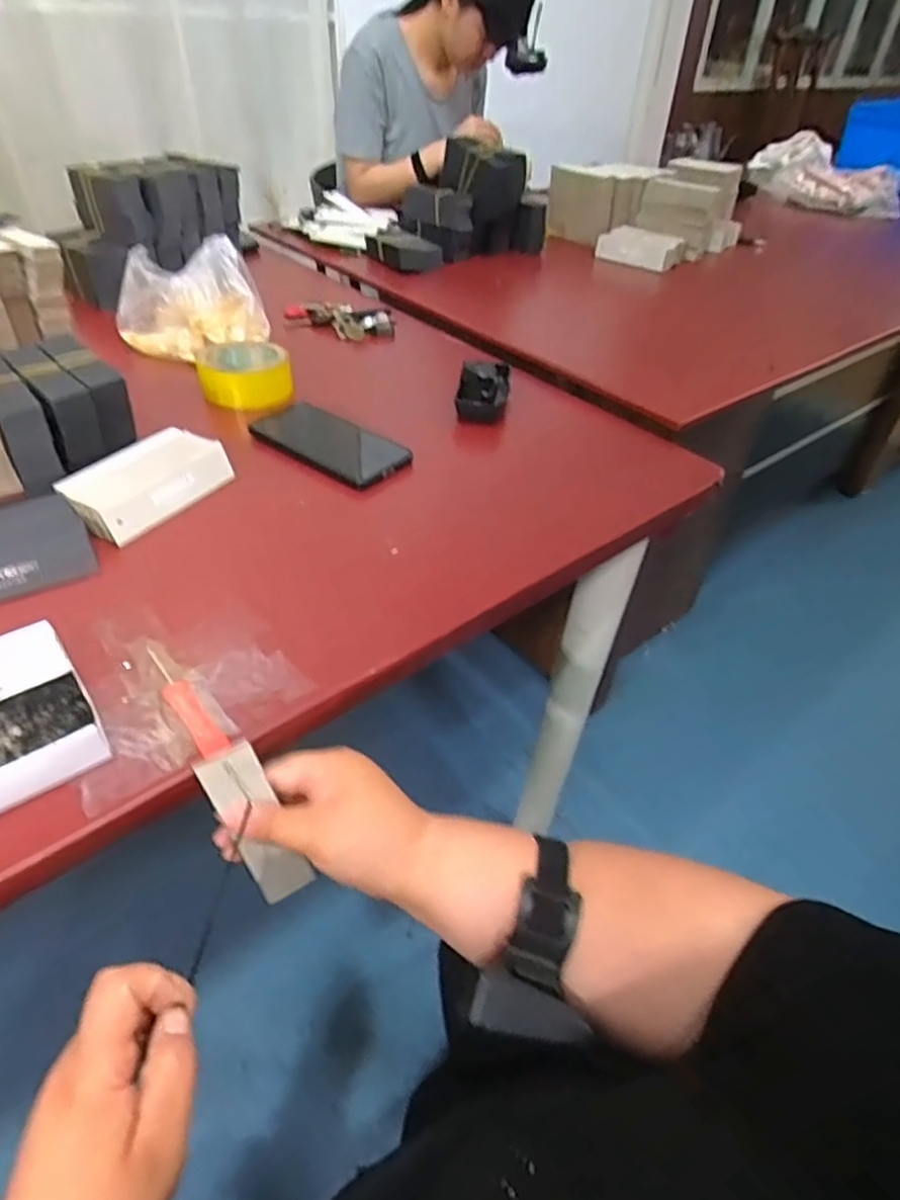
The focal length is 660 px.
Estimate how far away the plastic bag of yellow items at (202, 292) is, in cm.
78.9
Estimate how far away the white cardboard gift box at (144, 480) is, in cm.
57.1
